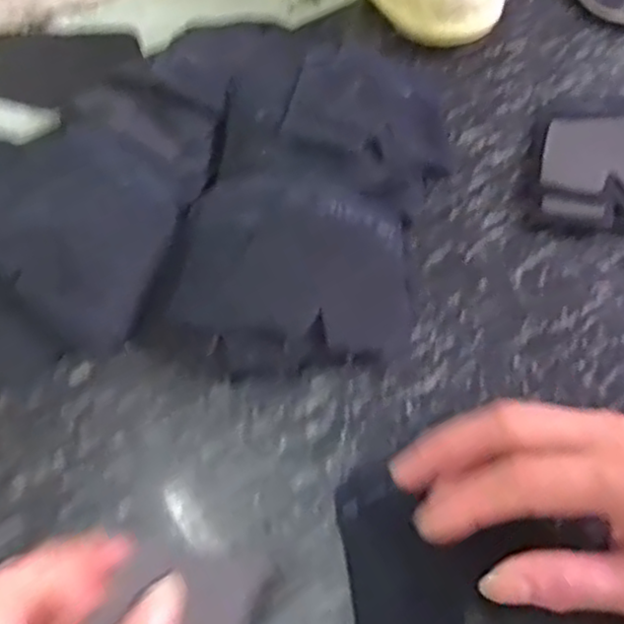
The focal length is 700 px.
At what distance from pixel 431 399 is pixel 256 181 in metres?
0.149

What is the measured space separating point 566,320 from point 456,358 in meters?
0.067

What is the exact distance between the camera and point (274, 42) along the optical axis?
1.408ft

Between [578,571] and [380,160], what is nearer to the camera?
[578,571]

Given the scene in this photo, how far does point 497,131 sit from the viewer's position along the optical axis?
437 millimetres

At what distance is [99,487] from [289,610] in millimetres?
107

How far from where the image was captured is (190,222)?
38.7 cm

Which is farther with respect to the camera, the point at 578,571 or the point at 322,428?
the point at 322,428

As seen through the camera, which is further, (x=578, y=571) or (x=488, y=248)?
(x=488, y=248)

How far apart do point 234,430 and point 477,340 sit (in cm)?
13.6

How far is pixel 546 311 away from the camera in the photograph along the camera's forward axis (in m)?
0.395

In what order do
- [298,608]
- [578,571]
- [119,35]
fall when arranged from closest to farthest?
1. [578,571]
2. [298,608]
3. [119,35]

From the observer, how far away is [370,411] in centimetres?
38.4

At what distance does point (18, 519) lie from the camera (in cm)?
37.9

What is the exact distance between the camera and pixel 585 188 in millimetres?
406

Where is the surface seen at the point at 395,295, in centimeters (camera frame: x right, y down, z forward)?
(4.7, -1.2, 38.6)

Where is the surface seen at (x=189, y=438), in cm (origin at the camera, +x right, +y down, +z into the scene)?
(-5.9, 5.8, 38.6)

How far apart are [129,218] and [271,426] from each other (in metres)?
0.130

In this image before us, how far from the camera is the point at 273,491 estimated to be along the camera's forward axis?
37.6 cm

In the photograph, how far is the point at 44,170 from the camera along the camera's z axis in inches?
14.65

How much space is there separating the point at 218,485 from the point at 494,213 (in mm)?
212

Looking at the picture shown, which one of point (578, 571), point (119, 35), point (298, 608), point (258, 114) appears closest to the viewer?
point (578, 571)

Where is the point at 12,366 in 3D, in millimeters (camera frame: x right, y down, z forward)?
(-150, 21, 390)
